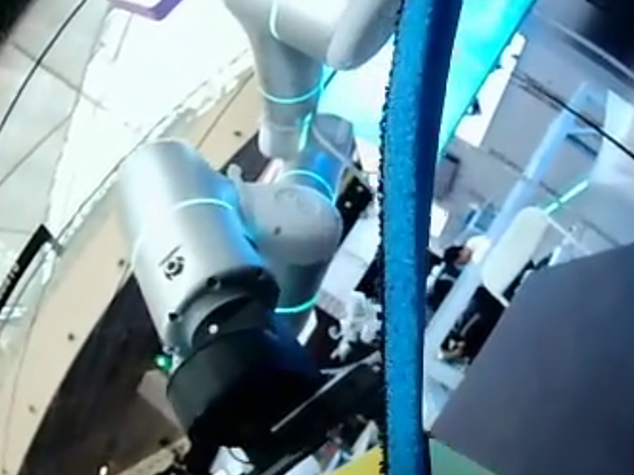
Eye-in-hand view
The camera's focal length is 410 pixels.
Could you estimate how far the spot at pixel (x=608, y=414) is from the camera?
Approximately 27.3 cm.
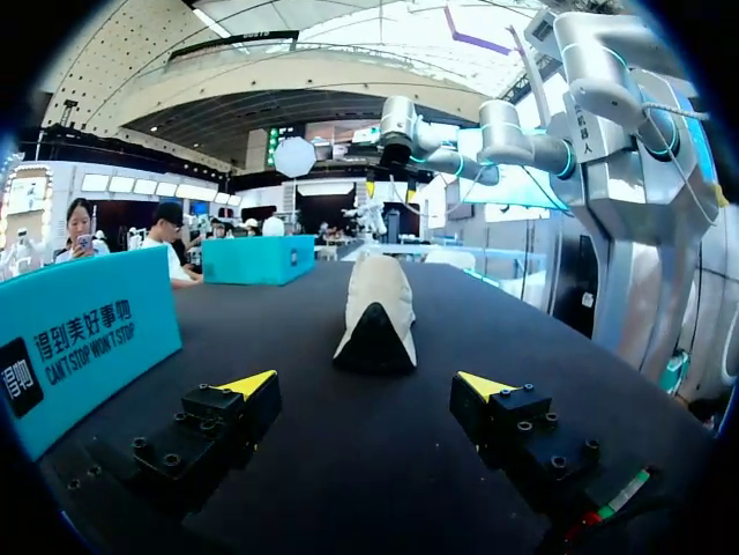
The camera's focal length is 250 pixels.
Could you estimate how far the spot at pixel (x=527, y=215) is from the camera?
Approximately 329.5 cm.
